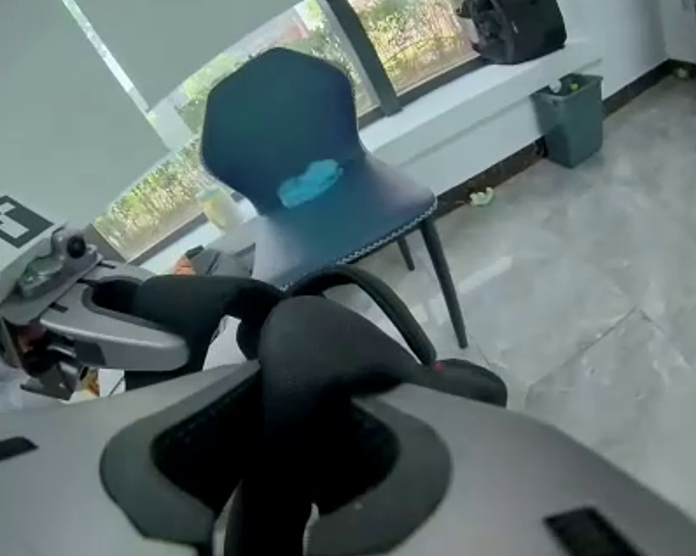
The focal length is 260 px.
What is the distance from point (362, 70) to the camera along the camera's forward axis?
1011 mm

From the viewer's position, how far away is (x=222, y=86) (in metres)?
0.648

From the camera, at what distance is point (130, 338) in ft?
0.444

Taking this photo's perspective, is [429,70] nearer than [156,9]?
No

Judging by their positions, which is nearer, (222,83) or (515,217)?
(222,83)

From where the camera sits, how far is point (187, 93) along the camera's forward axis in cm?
83.1

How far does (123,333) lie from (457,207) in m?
1.414

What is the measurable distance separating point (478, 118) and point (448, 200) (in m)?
0.402

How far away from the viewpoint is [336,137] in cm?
80.1

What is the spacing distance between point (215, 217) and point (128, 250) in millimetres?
960

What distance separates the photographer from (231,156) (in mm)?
760

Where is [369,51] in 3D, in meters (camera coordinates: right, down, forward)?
(0.155, -0.999, 0.952)

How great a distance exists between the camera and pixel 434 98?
113.5cm

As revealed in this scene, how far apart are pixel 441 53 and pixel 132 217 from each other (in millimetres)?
2023

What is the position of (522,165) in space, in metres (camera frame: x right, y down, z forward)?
(0.911, -0.525, 1.213)

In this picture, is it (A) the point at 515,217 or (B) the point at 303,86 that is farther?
(A) the point at 515,217

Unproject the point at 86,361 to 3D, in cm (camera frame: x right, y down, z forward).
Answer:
(-17.5, 6.8, 12.8)

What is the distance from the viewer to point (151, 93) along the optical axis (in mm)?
762

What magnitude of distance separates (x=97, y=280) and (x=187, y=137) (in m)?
1.118

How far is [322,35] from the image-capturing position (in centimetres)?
88.5

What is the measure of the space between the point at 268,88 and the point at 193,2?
2.040 feet
